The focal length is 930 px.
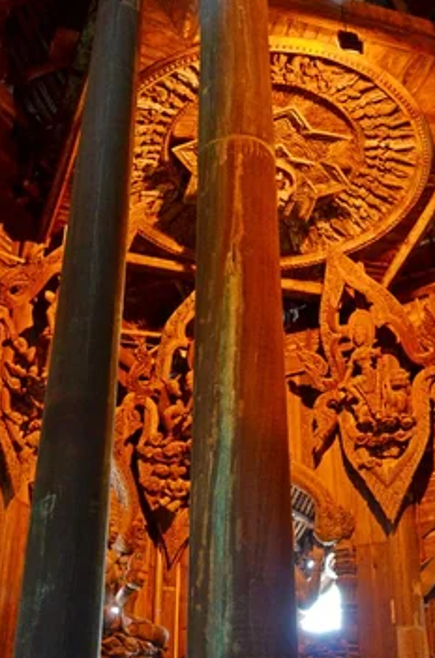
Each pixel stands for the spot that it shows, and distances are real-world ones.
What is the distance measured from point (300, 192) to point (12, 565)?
390 cm

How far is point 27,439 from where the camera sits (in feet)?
25.4

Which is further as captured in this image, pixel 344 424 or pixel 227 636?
pixel 344 424

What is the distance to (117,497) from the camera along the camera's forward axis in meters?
8.35

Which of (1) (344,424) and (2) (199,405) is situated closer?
(2) (199,405)

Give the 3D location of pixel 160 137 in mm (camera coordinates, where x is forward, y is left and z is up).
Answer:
(8116, 500, 1678)

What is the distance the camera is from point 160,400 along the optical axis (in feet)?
28.2

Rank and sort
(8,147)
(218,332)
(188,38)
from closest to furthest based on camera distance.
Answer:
(218,332), (188,38), (8,147)

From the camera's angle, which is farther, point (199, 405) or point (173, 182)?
point (173, 182)

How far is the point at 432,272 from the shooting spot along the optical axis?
9324mm

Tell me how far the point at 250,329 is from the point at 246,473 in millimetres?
639

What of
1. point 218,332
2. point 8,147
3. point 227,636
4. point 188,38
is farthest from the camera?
point 8,147

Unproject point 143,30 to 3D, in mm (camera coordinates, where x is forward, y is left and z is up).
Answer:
(7349, 589, 2373)

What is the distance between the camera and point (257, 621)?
10.4 ft

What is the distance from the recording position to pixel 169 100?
7.85 m

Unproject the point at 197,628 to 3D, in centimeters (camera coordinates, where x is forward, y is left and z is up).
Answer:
(328, 7, -105)

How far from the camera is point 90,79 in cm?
625

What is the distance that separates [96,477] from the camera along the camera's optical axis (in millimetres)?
4651

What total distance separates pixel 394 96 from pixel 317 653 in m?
4.61

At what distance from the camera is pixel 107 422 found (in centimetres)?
484

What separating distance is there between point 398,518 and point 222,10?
4.74 metres

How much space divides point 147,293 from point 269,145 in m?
5.20

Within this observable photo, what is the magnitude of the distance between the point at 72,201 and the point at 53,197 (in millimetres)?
2783
